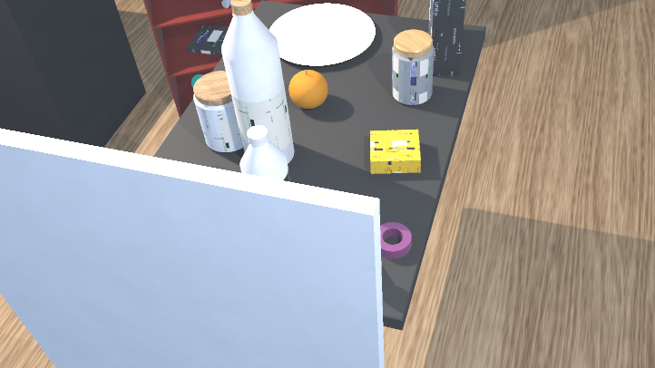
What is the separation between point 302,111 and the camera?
1.305m

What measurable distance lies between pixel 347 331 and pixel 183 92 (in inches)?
75.65

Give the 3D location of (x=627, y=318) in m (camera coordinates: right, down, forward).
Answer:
(0.771, 0.346, 1.727)

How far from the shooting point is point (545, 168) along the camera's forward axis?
6.933 feet

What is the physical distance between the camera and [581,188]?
204.2cm

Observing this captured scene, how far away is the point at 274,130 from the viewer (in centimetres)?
113.8

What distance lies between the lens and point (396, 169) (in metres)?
1.164

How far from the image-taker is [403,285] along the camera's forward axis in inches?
39.82

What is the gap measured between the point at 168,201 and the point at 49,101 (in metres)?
1.572

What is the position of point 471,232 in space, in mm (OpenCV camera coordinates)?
(417, 140, 1960)

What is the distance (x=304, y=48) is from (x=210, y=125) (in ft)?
1.132

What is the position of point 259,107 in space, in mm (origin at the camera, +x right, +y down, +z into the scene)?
(-108, -123, 1095)

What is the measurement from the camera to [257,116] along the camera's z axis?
43.65 inches

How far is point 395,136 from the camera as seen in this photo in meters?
1.191

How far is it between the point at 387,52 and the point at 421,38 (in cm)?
19.5

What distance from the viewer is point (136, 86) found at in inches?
96.63

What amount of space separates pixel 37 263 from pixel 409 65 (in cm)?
70.0

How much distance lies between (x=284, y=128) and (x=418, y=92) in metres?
0.277
